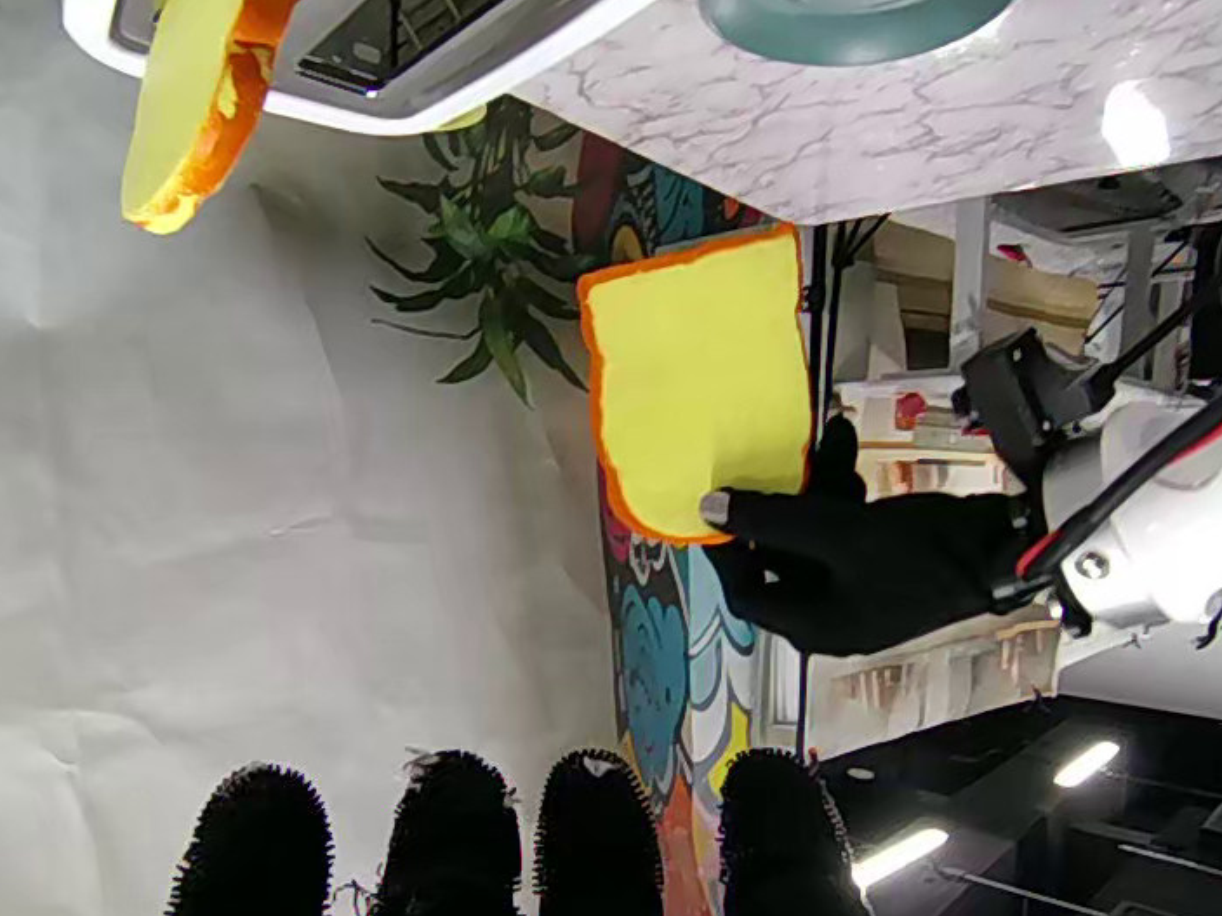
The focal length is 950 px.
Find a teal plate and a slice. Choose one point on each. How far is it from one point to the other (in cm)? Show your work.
Teal plate: pixel (814, 7), depth: about 57.8 cm
Slice: pixel (172, 129), depth: about 24.1 cm
Difference across the image: about 33.0 cm
Depth difference = 57.8 - 24.1 = 33.7 cm
Total distance = sqrt(difference across the image^2 + depth difference^2) = sqrt(33.0^2 + 33.7^2) = 47.2 cm
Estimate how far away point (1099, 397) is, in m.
0.340
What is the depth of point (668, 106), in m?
0.756
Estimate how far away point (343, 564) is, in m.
0.894
